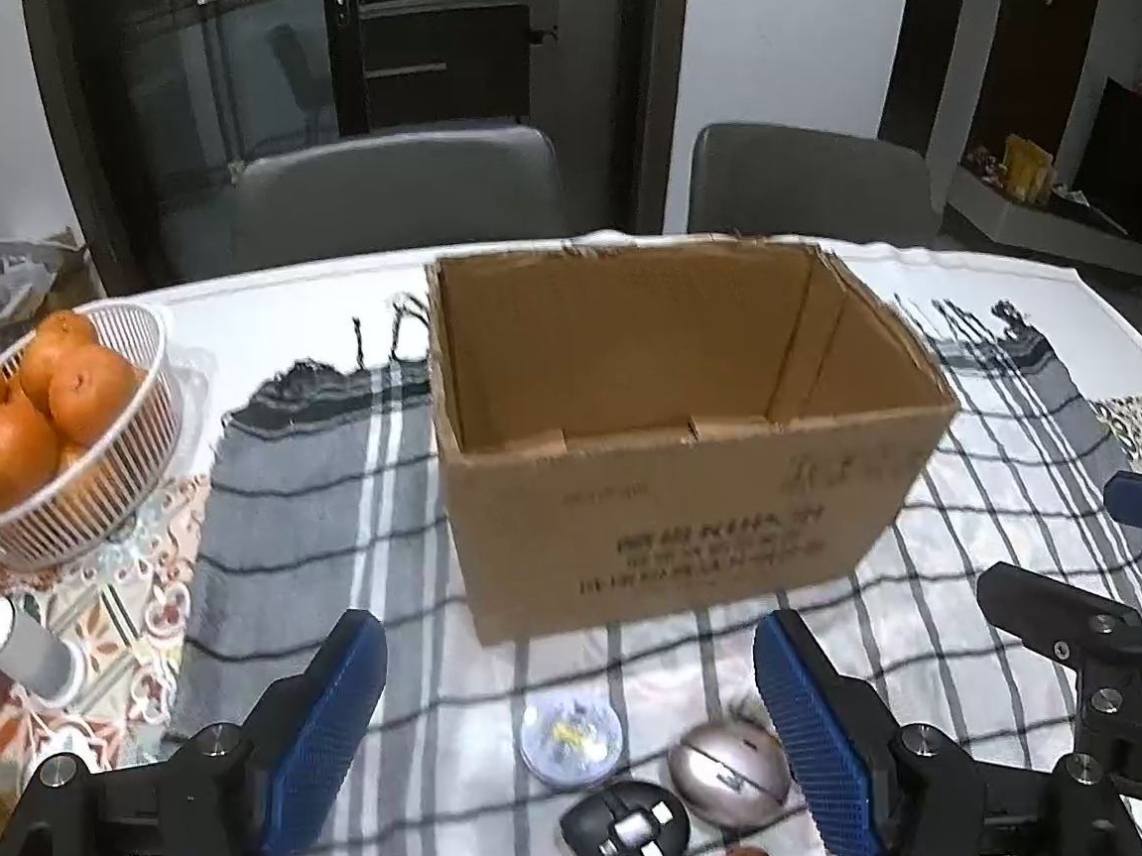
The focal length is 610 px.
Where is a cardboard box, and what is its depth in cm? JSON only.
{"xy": [744, 437], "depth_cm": 21.9}
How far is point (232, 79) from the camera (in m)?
1.10
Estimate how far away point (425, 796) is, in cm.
25.6
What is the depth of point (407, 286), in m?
0.56
